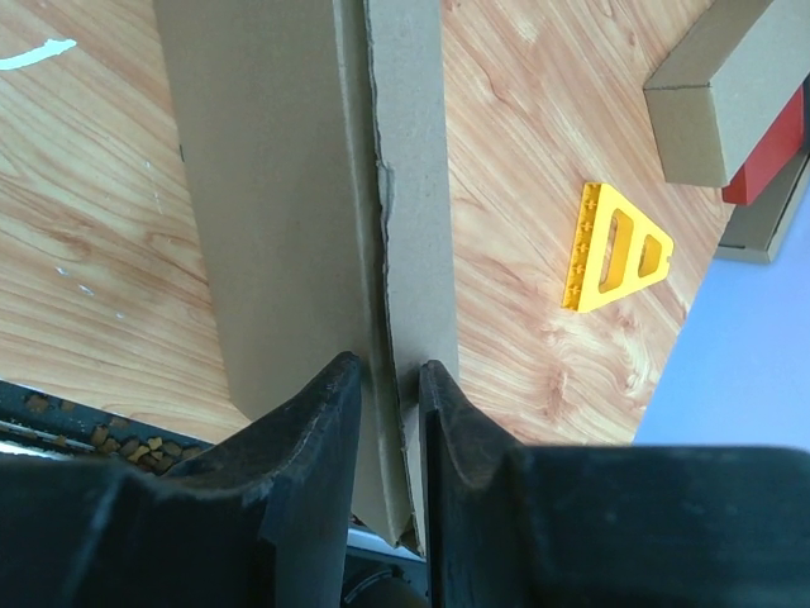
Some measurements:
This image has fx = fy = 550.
**Question:** Which word, right or left, makes 'the yellow triangle is not to the ___ of the gripper' false from the camera's view?
**Answer:** Right.

**Question:** For someone facing the lens head-on, which arm, right or left, would have to reach across their body to touch the yellow triangle?
**Answer:** Right.

